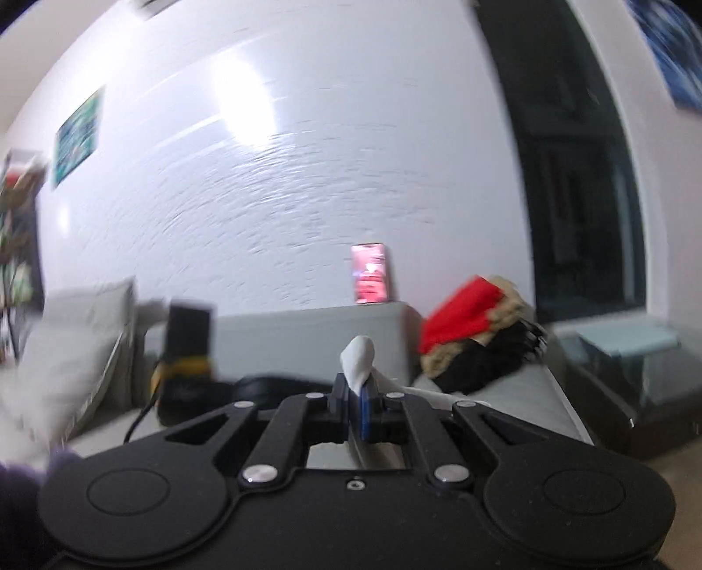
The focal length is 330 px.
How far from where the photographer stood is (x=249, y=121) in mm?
870

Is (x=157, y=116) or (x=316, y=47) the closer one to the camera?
(x=316, y=47)

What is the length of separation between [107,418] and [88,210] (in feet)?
3.22

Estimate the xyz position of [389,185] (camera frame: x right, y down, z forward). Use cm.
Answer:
(8.4, -31.3, 81.9)

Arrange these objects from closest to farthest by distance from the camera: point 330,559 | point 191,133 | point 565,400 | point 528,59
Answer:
point 330,559, point 565,400, point 528,59, point 191,133

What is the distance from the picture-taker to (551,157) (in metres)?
0.79

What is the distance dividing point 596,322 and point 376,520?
949 millimetres

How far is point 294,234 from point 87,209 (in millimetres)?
1122

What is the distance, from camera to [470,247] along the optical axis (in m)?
0.80

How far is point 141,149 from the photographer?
973 mm

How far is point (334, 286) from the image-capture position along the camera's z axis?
89.0 cm

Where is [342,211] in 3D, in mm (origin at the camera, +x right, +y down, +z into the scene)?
(-40, -250, 855)

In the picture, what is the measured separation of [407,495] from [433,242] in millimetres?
813

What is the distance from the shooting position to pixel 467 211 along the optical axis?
789 millimetres

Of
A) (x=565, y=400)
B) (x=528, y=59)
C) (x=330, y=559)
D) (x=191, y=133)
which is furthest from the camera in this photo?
(x=191, y=133)

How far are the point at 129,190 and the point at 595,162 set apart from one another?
168.8cm

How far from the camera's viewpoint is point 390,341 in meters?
0.74

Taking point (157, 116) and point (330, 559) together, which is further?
point (157, 116)

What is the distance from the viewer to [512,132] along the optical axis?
0.73 metres

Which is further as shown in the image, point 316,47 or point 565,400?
point 316,47

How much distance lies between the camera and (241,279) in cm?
94.9

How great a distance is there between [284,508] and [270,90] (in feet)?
3.58

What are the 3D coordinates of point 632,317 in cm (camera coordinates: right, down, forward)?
(79.8, 3.9, 70.6)
